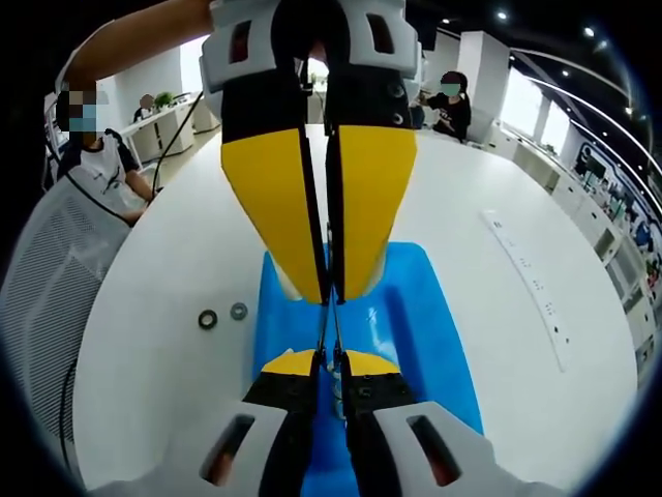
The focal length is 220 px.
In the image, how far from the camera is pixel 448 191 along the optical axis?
1.154 ft

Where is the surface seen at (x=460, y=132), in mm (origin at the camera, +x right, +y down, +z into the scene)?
(1165, -1109, 1534)

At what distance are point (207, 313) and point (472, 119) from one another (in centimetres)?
235.4

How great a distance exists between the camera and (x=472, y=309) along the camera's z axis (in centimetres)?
18.6

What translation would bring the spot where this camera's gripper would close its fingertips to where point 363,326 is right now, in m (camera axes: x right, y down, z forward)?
(0.020, -0.002, 0.045)

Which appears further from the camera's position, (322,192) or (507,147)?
(507,147)

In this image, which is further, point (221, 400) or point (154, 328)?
point (154, 328)

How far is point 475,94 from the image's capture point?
7.691ft

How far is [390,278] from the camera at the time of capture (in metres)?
0.187

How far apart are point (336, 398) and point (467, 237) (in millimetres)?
259

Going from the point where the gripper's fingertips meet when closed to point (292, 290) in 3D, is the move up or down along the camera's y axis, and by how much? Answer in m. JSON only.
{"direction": "up", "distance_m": 0.052}

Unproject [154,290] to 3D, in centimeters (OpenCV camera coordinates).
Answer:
(-19.1, 4.0, 17.3)

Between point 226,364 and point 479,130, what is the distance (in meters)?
2.426

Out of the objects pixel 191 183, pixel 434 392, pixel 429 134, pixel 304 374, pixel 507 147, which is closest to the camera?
pixel 304 374

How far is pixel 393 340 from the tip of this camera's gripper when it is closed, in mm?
58

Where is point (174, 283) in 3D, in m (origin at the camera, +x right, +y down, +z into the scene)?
(-0.167, 0.032, 0.183)

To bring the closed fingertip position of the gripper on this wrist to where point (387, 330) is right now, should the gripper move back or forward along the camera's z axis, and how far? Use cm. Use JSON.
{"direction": "forward", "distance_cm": 4.2}

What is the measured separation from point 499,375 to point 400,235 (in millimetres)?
194

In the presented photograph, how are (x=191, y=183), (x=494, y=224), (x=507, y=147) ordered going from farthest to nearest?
(x=507, y=147) > (x=191, y=183) > (x=494, y=224)

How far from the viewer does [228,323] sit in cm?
16.4

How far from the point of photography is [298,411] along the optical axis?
0.056 meters

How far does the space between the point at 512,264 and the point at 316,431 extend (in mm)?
310

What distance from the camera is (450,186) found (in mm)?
363

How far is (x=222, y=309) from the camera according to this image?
6.79 inches

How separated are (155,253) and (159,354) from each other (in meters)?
0.137

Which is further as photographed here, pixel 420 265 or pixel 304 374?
pixel 420 265

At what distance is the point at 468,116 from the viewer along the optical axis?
1402 mm
